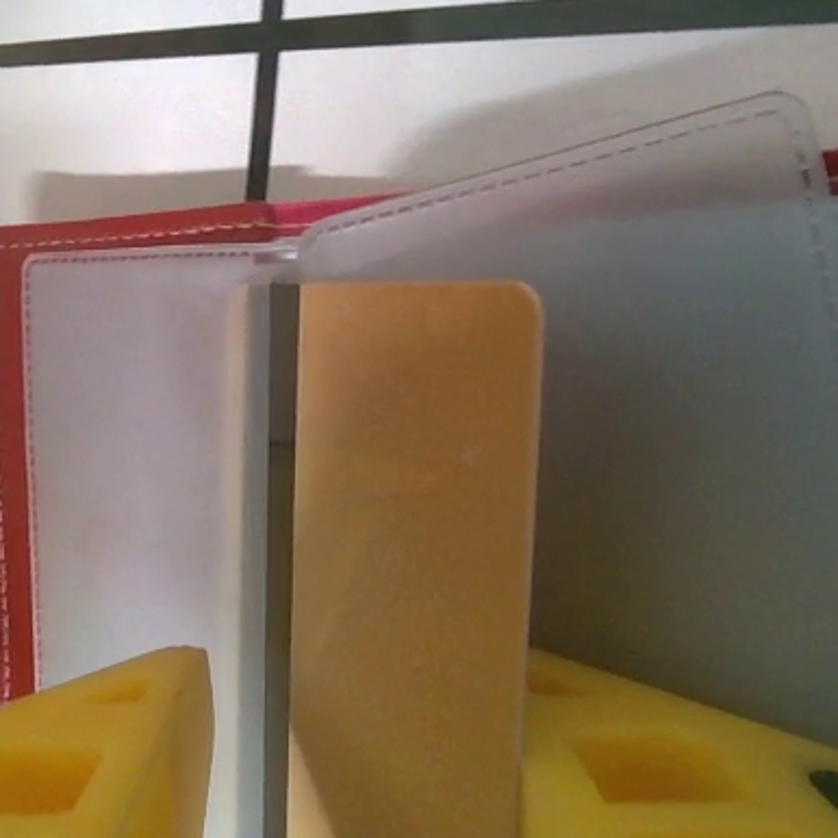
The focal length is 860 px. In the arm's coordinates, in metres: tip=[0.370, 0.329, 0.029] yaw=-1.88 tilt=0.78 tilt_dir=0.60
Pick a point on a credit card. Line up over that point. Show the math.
Credit card: at (409, 559)
Spot straight below the gripper: (335, 688)
Error right in the image ≈ 0.018 m
Error up in the image ≈ 0.018 m
Image right, in the arm's axes = (cos(yaw), sin(yaw)) = (cos(-1.88), sin(-1.88)) = (-0.304, -0.953)
Image up, in the arm's axes = (-sin(yaw), cos(yaw)) = (0.953, -0.304)
Move = error right × image right + error up × image up = 0.018 × (-0.304, -0.953) + 0.018 × (0.953, -0.304) = (0.012, -0.023) m
New position = tip + move = (0.370, 0.329) + (0.012, -0.023) = (0.382, 0.306) m
Length of the move = √(0.012² + (-0.023)²) = 0.026 m
Already lined up (within 0.02 m)? 0.026 ≥ 0.02, so no
